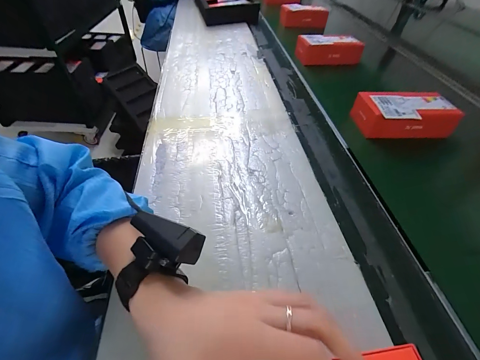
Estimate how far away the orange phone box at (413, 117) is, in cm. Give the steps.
Edges: (349, 115), (463, 115)
Real size: about 23.9 cm
Size in the image = 463 - 349 = 114 px
Focal length: about 240 px
Depth = focal length * real size / size in the image = 240 * 23.9 / 114 = 50.3 cm
